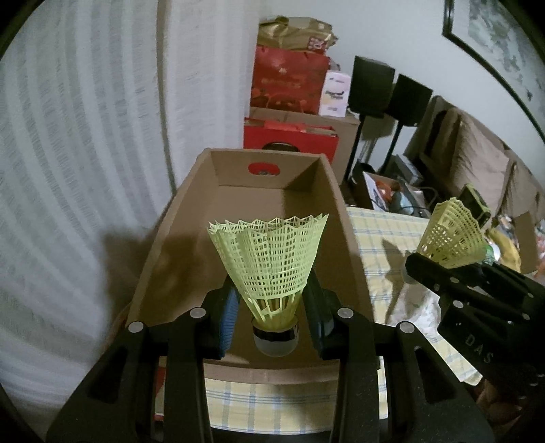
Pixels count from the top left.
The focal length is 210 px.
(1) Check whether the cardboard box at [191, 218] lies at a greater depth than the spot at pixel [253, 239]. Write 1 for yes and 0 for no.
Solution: 1
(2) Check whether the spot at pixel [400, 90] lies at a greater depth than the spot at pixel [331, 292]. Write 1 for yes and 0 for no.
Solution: 1
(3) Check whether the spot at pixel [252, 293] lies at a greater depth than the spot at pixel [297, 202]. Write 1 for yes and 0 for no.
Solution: 0
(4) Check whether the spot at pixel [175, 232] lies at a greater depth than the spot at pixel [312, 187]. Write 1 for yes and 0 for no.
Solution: 0
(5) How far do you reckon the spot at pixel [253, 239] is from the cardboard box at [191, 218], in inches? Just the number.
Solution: 9.9
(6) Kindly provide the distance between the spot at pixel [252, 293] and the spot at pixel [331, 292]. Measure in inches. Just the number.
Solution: 1.6
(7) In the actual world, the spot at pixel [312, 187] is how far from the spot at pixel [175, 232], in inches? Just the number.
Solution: 11.0
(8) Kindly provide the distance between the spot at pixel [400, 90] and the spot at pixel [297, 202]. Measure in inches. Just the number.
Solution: 31.4
